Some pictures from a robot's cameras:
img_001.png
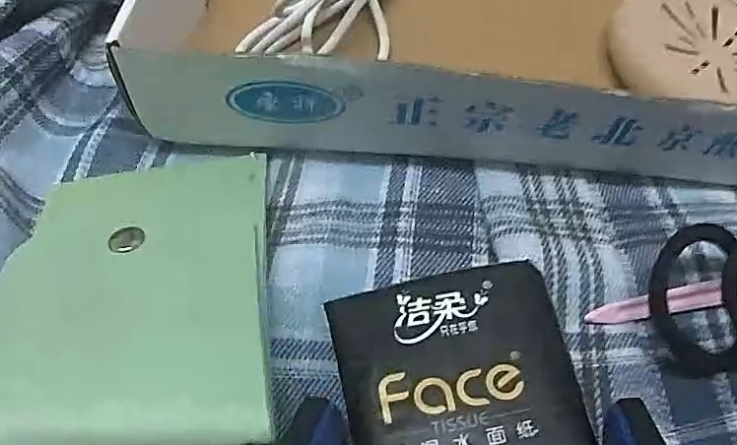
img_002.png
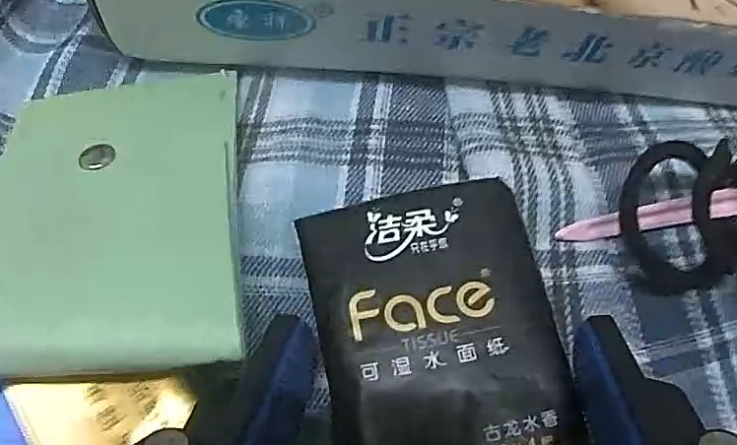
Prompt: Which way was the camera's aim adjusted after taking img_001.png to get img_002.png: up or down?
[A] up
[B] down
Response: [B]

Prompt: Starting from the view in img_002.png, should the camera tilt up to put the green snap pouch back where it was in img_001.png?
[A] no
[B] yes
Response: [B]

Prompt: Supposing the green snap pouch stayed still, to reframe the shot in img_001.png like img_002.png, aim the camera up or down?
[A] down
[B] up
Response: [A]

